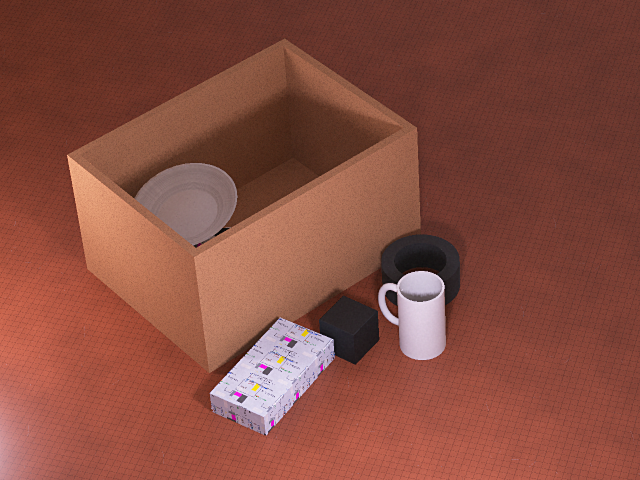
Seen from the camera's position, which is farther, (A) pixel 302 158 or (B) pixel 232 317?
(A) pixel 302 158

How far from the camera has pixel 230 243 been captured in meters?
2.86

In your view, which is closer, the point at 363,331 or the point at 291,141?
the point at 363,331

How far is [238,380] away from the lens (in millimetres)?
2897

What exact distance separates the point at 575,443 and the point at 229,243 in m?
0.54

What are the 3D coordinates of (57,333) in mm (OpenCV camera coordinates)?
(-379, 135, 3044)

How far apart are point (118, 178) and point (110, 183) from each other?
0.420ft

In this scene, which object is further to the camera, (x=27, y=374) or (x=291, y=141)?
(x=291, y=141)

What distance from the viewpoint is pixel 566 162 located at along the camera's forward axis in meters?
3.27

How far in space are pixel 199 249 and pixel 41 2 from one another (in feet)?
3.28

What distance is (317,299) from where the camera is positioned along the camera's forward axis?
3.05 meters

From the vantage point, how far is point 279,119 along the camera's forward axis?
127.71 inches

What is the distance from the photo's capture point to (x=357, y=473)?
9.211 ft

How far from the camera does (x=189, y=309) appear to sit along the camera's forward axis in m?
2.92

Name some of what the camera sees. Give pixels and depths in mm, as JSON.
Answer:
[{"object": "plate", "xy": [191, 199], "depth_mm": 3075}]

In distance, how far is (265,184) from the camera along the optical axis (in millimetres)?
3264

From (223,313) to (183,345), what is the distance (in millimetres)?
105

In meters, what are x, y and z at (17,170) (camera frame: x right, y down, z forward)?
(-0.478, -0.110, 3.330)
